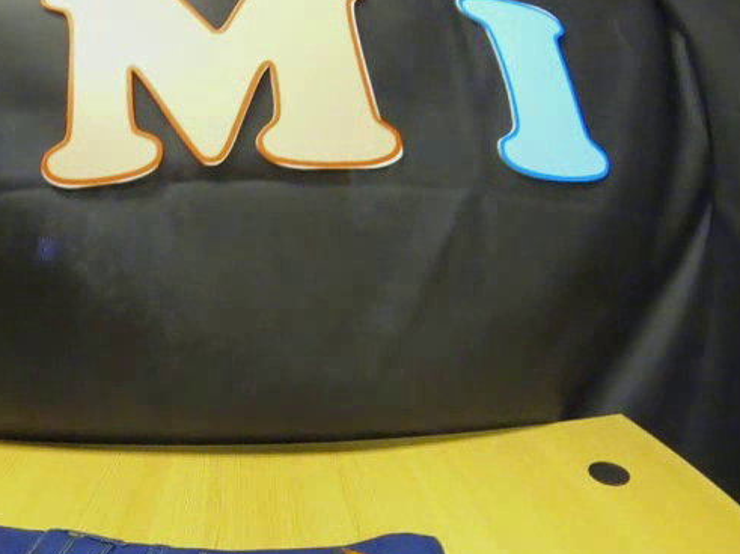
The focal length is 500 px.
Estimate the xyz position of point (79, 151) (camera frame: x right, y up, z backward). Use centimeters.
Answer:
(-28.1, 16.1, -41.6)

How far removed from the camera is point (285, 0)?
48.3 centimetres

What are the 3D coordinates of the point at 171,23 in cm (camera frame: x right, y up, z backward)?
(-18.5, 33.5, -44.1)

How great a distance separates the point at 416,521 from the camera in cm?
41.3

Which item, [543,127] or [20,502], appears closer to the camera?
[20,502]

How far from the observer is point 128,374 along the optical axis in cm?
47.8

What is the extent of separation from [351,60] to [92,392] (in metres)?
0.532

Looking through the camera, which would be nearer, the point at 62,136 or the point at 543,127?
the point at 62,136

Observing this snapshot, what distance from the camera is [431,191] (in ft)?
1.737

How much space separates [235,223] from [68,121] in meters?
0.220

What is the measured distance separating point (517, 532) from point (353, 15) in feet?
2.125

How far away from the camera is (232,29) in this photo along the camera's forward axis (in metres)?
0.463

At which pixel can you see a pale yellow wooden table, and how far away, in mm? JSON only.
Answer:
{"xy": [540, 526], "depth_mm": 405}

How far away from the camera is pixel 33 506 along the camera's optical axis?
13.80 inches

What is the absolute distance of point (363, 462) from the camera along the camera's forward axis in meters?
0.522

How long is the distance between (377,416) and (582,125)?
50.7 cm

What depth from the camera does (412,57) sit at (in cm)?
52.6
